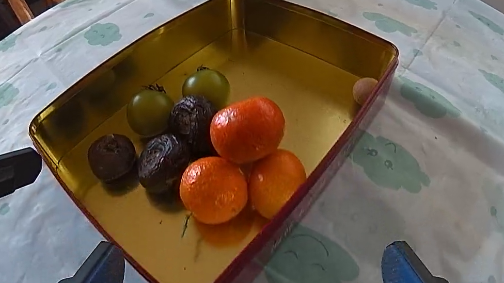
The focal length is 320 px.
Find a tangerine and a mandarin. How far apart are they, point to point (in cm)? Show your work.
Tangerine: pixel (214, 186), depth ~ 16.9 cm
Mandarin: pixel (277, 174), depth ~ 17.6 cm
Gap across the image ~ 3.5 cm
Depth gap = 17.6 - 16.9 = 0.7 cm
Total distance = sqrt(gap across the image**2 + depth gap**2) = sqrt(3.5**2 + 0.7**2) = 3.6 cm
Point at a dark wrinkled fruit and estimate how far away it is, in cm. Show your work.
Location: (165, 155)
Edges: (148, 191), (176, 136)
Span in the image = sqrt((176 - 148)**2 + (191 - 136)**2) = 62 px
Actual span ~ 3.9 cm
Depth = focal length * actual span / span in the image = 320 * 3.9 / 62 = 20.1 cm
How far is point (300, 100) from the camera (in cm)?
25.6
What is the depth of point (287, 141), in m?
0.23
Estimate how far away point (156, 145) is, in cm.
19.9
